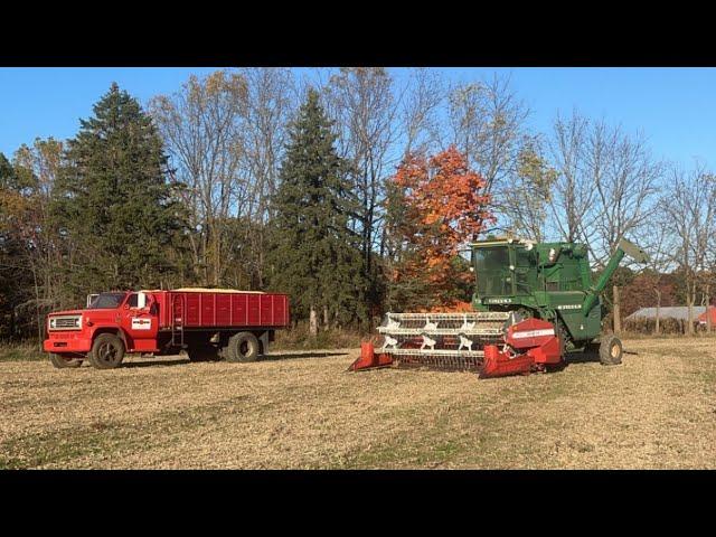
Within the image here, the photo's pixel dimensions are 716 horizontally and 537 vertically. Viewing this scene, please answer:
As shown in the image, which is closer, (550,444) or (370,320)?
(550,444)

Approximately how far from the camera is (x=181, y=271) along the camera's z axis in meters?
34.2

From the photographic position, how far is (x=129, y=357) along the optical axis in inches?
926

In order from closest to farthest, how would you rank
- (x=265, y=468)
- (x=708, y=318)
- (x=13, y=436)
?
(x=265, y=468) < (x=13, y=436) < (x=708, y=318)

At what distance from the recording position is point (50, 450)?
7629 mm

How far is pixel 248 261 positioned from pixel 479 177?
1442cm

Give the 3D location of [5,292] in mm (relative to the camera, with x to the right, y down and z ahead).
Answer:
(-18438, 1256, 37906)

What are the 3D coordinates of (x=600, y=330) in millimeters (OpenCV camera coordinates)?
(6363, 1631, 19062)

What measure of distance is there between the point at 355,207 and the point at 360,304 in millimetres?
5050

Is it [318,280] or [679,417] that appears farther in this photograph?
[318,280]

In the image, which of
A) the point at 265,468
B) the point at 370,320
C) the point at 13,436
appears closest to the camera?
the point at 265,468

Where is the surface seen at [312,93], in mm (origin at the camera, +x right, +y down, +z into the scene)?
(-2382, -9206, 38156)

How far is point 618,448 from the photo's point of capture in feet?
24.6

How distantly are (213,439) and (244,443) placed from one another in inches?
19.2

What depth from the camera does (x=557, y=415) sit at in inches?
392

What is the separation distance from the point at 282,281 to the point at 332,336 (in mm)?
5551

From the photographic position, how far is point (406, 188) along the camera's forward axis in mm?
40219

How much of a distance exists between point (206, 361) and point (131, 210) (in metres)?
14.0

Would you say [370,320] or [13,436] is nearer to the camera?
[13,436]

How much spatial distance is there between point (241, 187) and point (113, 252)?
14.7m

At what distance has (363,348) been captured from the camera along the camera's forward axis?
17609 mm

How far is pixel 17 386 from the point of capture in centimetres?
1427

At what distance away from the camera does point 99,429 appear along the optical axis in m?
9.05
